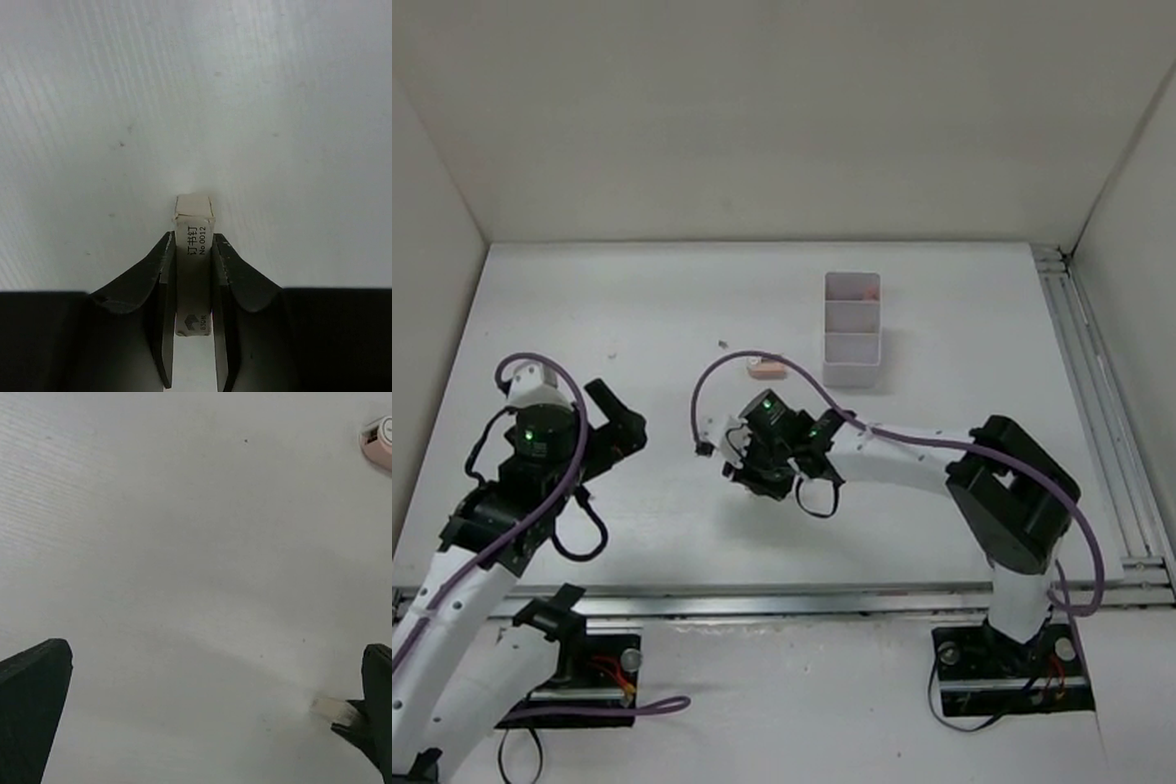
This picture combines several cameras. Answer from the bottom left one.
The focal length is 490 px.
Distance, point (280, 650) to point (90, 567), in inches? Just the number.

6.0

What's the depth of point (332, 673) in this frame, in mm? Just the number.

378

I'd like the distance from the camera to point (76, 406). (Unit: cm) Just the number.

32.1

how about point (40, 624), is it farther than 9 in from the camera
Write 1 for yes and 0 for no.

1

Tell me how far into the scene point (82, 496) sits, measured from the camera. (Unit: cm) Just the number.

31.7

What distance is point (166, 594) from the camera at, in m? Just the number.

0.332

